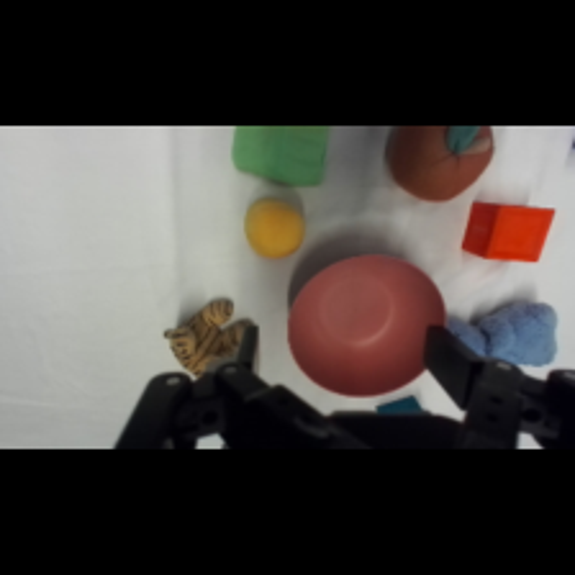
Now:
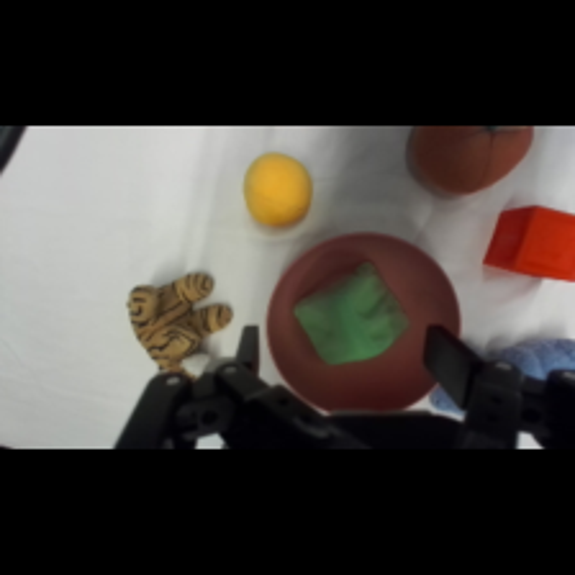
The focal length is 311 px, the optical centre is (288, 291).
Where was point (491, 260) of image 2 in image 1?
[467, 246]
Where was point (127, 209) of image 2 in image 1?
[143, 256]
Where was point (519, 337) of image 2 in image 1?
[497, 302]
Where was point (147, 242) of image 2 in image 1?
[168, 281]
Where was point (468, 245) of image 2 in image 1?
[447, 235]
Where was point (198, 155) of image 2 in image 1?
[196, 198]
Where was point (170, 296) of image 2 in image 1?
[201, 325]
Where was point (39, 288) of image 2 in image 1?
[84, 335]
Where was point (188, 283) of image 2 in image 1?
[213, 311]
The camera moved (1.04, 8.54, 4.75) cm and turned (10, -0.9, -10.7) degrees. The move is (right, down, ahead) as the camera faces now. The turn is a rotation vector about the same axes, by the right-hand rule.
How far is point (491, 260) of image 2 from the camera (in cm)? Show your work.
In image 1: (467, 246)
Lens distortion: small
With the camera's turn undone = (467, 246) rotated by (-10, 0.9, 10.7) degrees = (474, 335)
Disparity in y = 335 − 260 = 75 px
Pixels from centre = 335 − 291 = 44 px
Depth = (focal length × move down − pixels from centre × move ahead) / disparity = (311 × 8.54 − 44 × 4.75) / 75 = (2655.94 − 209) / 75 = 2446.94 / 75 = 32.6 cm
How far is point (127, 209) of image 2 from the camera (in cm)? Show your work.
In image 1: (143, 256)
Lens distortion: small
With the camera's turn undone = (143, 256) rotated by (-10, 0.9, 10.7) degrees = (154, 285)
Disparity in y = 285 − 209 = 76 px
Pixels from centre = 285 − 291 = -6 px
Depth = (focal length × move down − pixels from centre × move ahead) / disparity = (311 × 8.54 − (-6) × 4.75) / 76 = (2655.94 − (-28.5)) / 76 = 2684.44 / 76 = 35.3 cm
